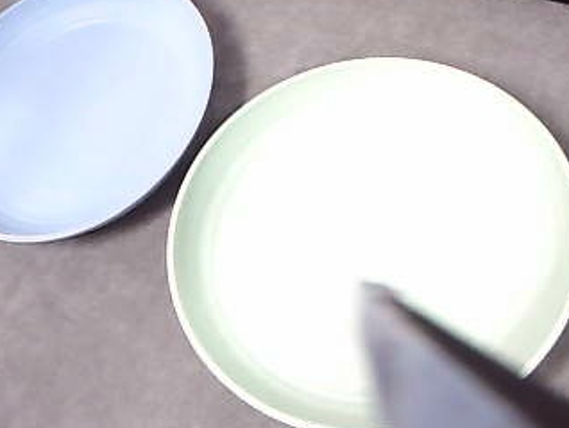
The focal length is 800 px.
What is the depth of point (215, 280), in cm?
43.4
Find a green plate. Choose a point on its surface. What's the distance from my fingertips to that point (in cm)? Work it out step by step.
Where the fingertips would meet: at (178, 300), depth: about 13.4 cm
Green plate: at (378, 237), depth: about 41.4 cm
Forward = object depth - fingertip depth = 41.4 - 13.4 = 28.0 cm
Right of the fingertips: about 10.2 cm
Down from the fingertips: about 2.2 cm
Straight-line distance = sqrt(forward^2 + right^2 + down^2) = sqrt(28.0^2 + 10.2^2 + 2.2^2) = 29.9 cm
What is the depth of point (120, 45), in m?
0.545
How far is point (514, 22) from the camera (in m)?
0.449
